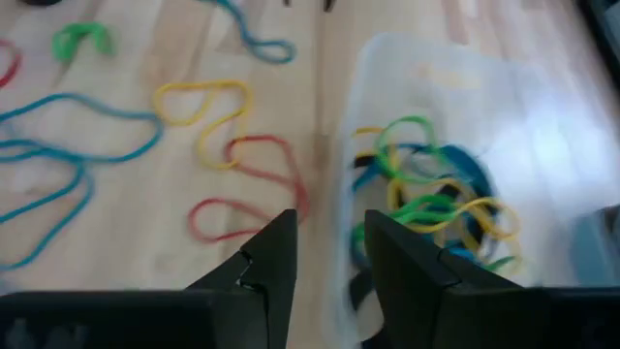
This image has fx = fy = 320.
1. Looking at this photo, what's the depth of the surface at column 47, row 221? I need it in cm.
Depth: 18.5 centimetres.
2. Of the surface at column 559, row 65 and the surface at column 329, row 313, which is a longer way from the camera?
The more distant is the surface at column 559, row 65.
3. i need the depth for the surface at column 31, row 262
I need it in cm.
I'd say 17.5 centimetres.
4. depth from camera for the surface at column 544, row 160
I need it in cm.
29.4 centimetres.
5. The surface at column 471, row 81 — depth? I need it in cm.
Approximately 31.7 centimetres.
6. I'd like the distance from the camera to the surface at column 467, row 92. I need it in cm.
Depth: 31.0 centimetres.
